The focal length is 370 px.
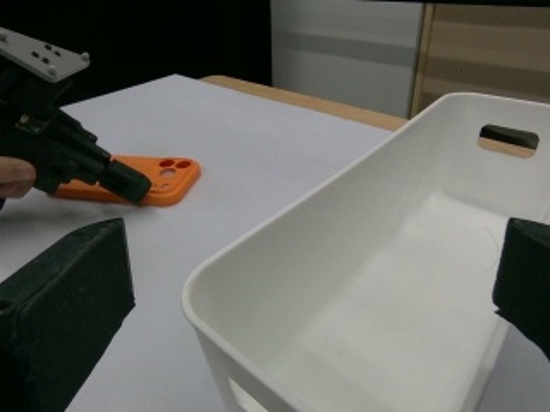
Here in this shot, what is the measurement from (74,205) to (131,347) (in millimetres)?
196

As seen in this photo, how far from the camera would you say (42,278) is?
64 millimetres

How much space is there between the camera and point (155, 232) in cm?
32.0

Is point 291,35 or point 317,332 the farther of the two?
point 291,35

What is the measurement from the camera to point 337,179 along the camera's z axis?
0.638ft

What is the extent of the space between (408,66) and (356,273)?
138.1 cm

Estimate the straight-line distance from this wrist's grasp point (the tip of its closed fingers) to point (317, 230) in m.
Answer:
0.086

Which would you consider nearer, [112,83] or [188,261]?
[188,261]

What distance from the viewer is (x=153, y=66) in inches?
49.17

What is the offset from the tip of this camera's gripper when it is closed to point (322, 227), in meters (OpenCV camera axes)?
(0.016, 0.005, 0.088)

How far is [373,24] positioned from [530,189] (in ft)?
4.418

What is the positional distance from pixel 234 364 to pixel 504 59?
1445mm

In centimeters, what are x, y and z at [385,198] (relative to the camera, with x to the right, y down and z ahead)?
(7.6, -0.5, 25.5)

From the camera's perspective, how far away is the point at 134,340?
0.751 feet

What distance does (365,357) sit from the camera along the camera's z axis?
20.8 cm

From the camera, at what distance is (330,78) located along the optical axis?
165.4 centimetres

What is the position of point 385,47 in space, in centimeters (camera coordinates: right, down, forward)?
(43.1, -61.9, 144.2)

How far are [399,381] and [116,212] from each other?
0.914 feet

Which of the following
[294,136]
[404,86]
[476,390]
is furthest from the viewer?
[404,86]

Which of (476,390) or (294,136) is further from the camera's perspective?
(294,136)

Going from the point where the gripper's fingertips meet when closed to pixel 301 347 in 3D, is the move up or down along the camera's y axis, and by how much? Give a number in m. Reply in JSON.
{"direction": "down", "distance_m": 0.075}

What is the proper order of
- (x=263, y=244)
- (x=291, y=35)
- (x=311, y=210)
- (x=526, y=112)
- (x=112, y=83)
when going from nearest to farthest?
(x=263, y=244) < (x=311, y=210) < (x=526, y=112) < (x=112, y=83) < (x=291, y=35)

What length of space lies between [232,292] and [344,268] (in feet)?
0.340

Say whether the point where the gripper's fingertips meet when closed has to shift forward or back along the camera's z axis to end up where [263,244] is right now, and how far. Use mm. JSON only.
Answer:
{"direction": "forward", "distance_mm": 53}

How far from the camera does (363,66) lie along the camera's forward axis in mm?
1532

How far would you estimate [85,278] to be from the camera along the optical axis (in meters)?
0.072

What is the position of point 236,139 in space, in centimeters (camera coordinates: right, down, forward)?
(-4.8, -8.3, 47.0)
